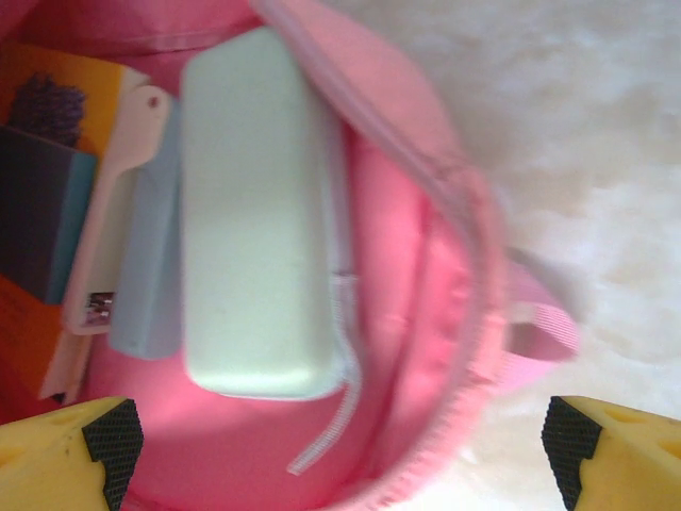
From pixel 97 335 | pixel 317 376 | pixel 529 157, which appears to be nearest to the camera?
pixel 317 376

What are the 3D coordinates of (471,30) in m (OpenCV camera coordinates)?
(0.069, -0.121, 0.219)

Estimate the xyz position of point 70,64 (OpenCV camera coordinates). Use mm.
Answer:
(-165, -120, 254)

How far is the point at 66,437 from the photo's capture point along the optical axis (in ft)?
0.236

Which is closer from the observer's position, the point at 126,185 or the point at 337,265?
the point at 337,265

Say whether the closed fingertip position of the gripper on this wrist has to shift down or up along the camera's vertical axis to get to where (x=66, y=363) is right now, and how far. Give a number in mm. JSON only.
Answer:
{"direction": "down", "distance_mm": 31}

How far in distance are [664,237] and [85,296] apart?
0.995ft

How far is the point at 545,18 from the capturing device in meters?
0.204

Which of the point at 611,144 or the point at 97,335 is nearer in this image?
the point at 611,144

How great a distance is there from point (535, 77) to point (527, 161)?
42 millimetres

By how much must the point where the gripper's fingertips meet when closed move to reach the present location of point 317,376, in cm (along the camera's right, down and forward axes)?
(-1.0, 1.3, 8.0)

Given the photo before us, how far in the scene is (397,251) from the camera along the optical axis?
0.662 ft

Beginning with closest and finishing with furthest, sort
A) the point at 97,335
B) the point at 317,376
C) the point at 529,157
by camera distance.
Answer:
the point at 317,376 < the point at 529,157 < the point at 97,335

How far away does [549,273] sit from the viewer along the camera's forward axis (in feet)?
0.659

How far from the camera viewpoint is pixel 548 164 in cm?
20.2

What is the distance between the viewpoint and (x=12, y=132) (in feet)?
0.854

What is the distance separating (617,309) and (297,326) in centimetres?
14.5

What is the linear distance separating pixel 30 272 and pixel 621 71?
0.338m

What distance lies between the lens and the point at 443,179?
149 mm

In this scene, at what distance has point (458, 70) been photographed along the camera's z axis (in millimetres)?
221

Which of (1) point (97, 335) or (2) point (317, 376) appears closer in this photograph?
(2) point (317, 376)

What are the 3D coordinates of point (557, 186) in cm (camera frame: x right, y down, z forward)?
(10.4, -3.5, 20.0)

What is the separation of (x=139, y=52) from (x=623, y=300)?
313mm

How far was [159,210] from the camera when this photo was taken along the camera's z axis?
22.8 cm

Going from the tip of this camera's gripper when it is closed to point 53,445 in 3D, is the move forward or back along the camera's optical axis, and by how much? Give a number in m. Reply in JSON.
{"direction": "back", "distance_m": 0.024}

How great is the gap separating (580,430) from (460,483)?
0.159 meters

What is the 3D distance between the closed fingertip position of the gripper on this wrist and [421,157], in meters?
0.100
